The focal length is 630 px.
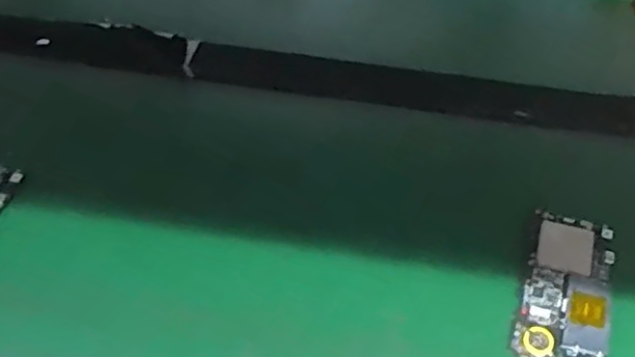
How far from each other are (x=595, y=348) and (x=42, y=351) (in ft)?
1.329

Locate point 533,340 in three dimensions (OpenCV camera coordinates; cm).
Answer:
(15.2, 11.4, 42.8)

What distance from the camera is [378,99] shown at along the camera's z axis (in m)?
0.629

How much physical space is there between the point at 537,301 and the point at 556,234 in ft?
0.196

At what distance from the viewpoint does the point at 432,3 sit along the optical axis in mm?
765

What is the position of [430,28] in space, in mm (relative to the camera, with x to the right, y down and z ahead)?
(142, -186, 780)

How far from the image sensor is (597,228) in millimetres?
477

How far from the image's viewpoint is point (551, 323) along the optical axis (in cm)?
43.4

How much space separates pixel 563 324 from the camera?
1.420 feet

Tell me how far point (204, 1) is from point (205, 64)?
0.591 feet

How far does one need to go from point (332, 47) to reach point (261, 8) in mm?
95

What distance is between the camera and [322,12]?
2.528 ft

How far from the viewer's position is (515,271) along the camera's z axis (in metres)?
0.467

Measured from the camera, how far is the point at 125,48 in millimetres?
656

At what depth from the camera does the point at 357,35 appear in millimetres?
788

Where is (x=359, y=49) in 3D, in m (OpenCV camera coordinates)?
(0.055, -0.162, 0.797)
